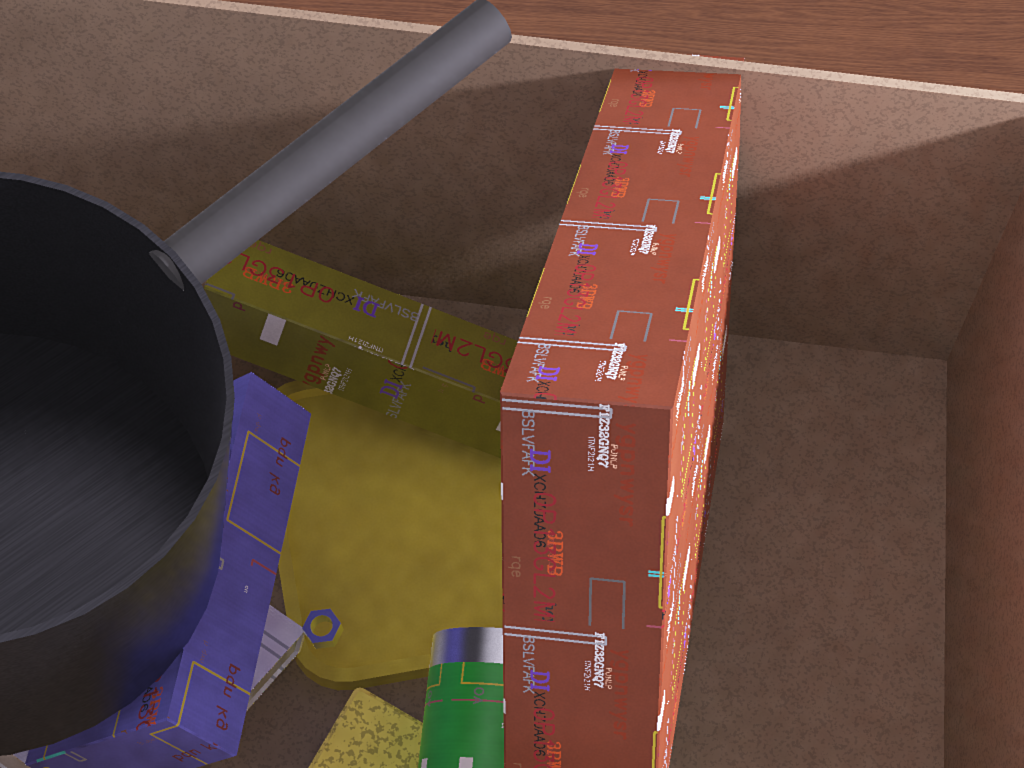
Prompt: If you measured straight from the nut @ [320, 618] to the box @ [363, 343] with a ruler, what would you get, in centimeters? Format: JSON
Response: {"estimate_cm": 13}

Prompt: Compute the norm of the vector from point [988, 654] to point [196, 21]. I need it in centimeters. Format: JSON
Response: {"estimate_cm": 45}

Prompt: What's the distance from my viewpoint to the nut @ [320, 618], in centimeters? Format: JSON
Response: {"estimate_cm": 92}

